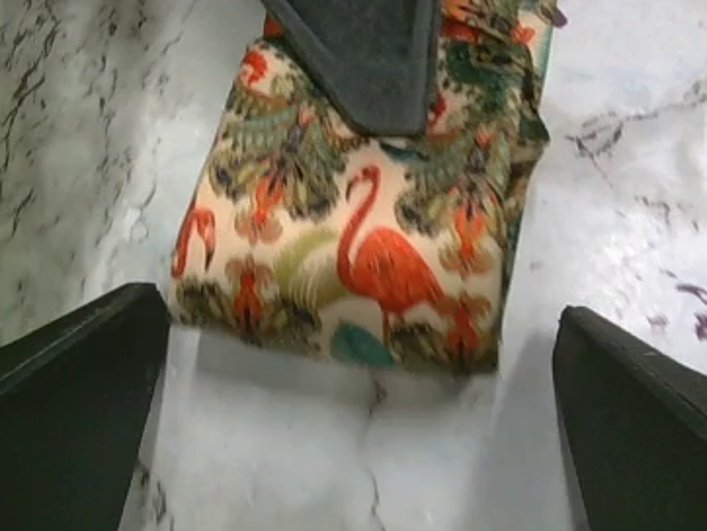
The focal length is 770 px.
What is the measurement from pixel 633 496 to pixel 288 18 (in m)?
0.094

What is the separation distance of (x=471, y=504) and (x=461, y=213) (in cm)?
5.9

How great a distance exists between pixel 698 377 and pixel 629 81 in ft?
0.292

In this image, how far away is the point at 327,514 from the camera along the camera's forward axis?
145 mm

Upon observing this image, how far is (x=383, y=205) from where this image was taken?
0.122m

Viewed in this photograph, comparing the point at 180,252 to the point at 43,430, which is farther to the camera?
the point at 180,252

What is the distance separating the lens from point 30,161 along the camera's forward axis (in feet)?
0.547

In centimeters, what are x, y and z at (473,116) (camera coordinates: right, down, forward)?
(2.0, -2.5, 12.8)

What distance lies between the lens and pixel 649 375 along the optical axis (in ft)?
0.345

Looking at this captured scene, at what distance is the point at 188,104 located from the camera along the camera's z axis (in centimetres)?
17.1

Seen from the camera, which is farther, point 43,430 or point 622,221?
point 622,221

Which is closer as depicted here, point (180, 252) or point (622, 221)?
point (180, 252)

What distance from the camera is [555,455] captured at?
14.8 centimetres

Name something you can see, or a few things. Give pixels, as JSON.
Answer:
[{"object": "tie", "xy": [366, 245]}]

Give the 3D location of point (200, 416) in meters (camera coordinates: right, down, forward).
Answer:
(-0.030, 0.029, 0.150)

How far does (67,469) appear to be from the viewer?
111 millimetres

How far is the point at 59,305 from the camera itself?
0.515ft

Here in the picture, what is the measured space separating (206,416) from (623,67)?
0.120 meters
